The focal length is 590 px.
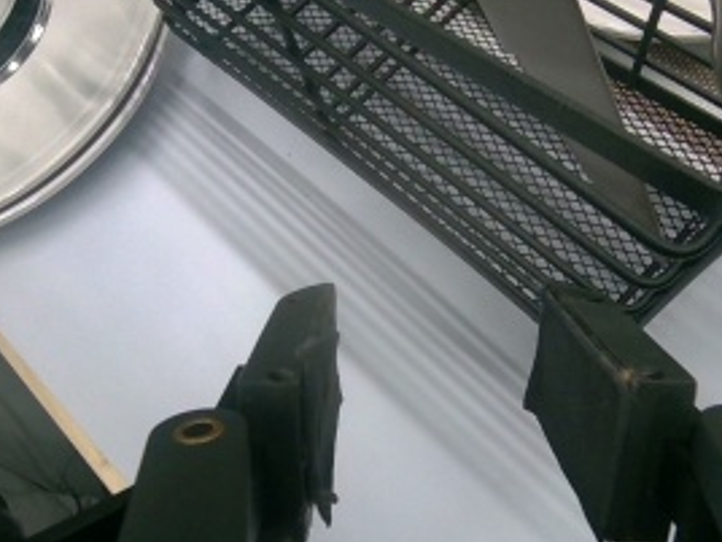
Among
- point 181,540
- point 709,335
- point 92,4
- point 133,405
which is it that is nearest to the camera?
point 181,540

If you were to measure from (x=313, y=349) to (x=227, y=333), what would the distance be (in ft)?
0.45

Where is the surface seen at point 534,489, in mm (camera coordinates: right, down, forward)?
(54, 67, 176)

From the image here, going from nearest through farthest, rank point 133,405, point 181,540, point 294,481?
point 181,540, point 294,481, point 133,405

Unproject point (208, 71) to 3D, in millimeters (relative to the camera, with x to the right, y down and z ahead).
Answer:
(-64, -85, 254)

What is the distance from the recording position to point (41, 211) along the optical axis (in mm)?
248

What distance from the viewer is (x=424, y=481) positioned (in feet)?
0.60

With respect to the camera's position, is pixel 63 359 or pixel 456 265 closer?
pixel 456 265

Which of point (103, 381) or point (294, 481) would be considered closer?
point (294, 481)

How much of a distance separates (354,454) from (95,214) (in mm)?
144

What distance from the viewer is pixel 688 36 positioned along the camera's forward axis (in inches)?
7.67

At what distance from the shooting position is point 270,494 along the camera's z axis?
74 mm

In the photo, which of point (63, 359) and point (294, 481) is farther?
point (63, 359)

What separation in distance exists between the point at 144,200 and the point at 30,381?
81mm

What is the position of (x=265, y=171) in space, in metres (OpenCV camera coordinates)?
(-0.037, -0.039, 0.232)

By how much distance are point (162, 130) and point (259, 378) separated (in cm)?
20.1

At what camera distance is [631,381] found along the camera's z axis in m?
0.07

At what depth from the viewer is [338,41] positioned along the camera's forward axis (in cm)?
23.7

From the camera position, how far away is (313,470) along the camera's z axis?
0.255ft

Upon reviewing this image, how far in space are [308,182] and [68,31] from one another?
13.6 cm

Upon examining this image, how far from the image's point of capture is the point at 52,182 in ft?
0.74

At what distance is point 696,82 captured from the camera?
202 mm
